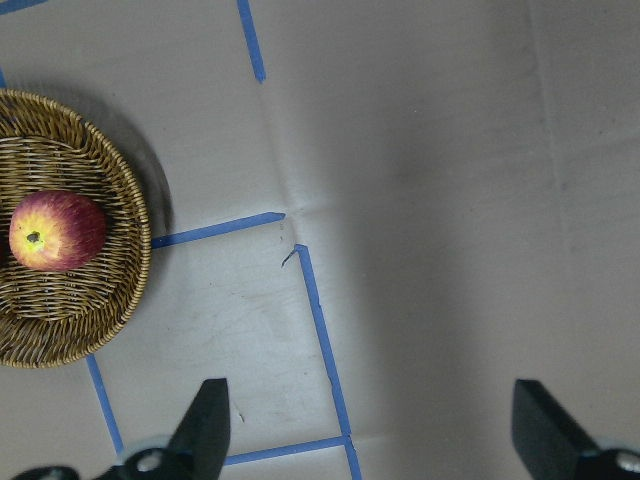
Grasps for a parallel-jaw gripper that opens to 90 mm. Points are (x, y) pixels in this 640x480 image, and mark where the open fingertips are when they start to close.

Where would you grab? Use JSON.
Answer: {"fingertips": [[46, 179], [76, 277]]}

